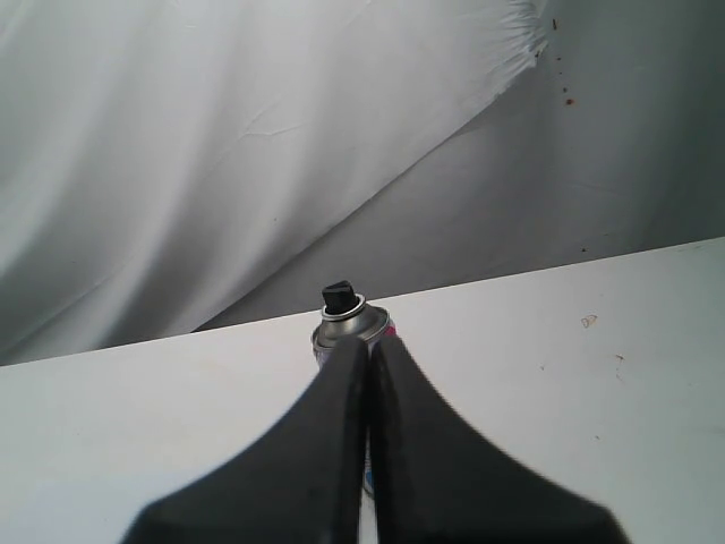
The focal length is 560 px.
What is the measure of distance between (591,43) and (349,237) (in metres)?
0.505

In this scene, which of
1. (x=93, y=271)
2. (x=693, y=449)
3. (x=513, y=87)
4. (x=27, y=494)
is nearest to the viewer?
(x=693, y=449)

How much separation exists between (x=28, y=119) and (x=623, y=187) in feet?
3.435

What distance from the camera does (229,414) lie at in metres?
0.585

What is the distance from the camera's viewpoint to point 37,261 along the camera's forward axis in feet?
3.826

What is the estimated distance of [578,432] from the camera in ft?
1.371

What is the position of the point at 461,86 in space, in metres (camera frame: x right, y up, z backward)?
(0.157, 0.258, -0.882)

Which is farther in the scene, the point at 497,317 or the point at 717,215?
the point at 717,215

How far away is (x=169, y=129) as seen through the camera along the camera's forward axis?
99.3cm

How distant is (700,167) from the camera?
0.883m

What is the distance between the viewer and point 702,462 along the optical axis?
363mm

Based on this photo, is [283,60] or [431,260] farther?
[431,260]

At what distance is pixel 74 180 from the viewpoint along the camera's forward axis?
42.06 inches

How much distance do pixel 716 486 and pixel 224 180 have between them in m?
0.874

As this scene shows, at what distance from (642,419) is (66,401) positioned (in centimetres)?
67.3

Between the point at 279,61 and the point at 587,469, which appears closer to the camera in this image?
the point at 587,469

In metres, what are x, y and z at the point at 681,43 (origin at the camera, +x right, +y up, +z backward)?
(0.467, 0.302, -0.823)

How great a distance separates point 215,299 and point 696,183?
888mm

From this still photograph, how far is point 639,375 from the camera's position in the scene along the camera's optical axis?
456 millimetres

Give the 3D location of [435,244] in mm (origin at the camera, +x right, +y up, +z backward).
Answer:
(135, 12, -1020)

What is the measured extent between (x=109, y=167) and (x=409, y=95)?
570 millimetres

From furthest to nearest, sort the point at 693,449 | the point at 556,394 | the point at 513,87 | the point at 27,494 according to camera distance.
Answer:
the point at 513,87
the point at 27,494
the point at 556,394
the point at 693,449

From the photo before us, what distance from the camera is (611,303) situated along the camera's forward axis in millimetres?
566
